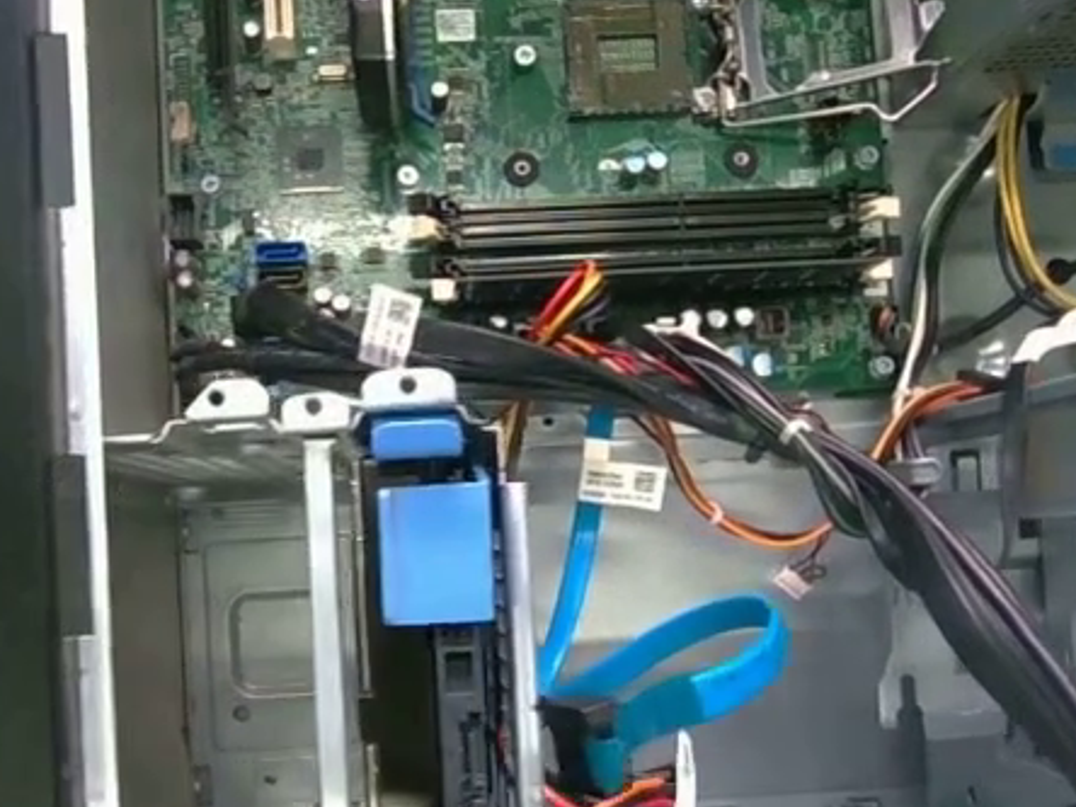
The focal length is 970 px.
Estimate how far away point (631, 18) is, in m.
0.33
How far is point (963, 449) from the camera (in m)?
0.29
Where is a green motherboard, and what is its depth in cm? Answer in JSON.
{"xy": [624, 102], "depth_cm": 32.5}
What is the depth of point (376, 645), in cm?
18.5
